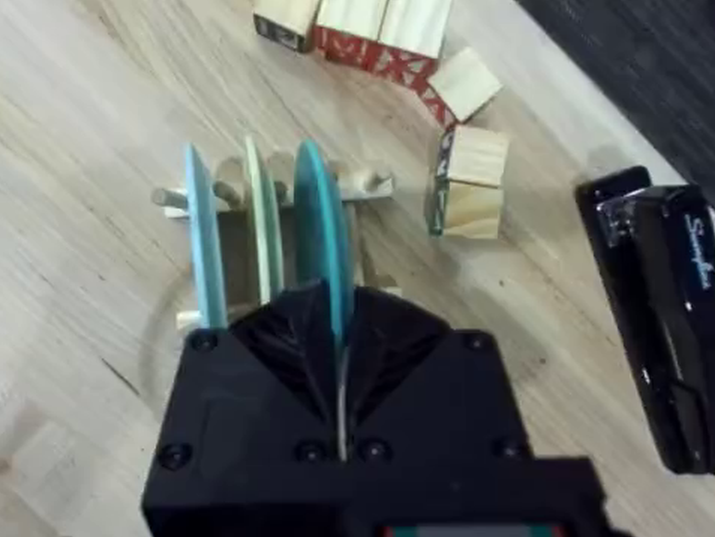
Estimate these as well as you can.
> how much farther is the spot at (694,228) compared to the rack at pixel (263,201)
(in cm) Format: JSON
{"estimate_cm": 6}
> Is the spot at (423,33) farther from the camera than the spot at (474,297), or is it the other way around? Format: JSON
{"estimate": "spot at (474,297)"}
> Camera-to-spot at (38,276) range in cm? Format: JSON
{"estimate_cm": 30}
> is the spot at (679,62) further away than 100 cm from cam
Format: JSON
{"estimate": true}
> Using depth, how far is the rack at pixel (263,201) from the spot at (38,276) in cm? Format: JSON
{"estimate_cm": 17}
